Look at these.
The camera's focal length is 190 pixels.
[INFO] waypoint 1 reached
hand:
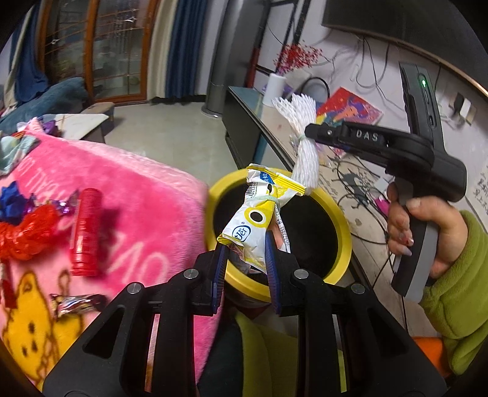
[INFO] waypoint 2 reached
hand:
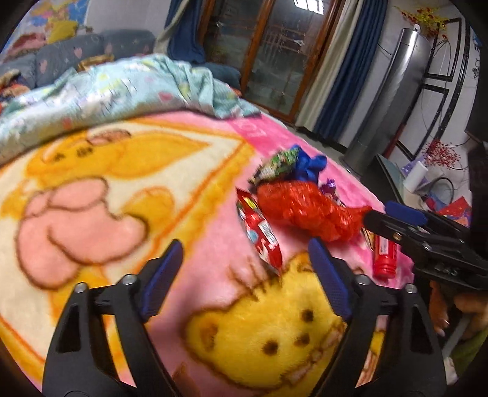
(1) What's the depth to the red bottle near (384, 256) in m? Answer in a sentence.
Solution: In this image, the depth of the red bottle near (384, 256) is roughly 0.175m.
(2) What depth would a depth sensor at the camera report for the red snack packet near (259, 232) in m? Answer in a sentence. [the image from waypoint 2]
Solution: The z-distance from the camera to the red snack packet near (259, 232) is 0.173m.
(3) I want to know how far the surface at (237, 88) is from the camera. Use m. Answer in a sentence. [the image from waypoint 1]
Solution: The z-distance from the camera to the surface at (237, 88) is 1.177m.
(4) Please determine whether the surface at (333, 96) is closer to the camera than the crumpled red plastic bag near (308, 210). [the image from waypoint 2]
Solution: No.
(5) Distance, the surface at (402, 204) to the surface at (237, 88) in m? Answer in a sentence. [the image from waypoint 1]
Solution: The straight-line distance between the surface at (402, 204) and the surface at (237, 88) is 1.310m.
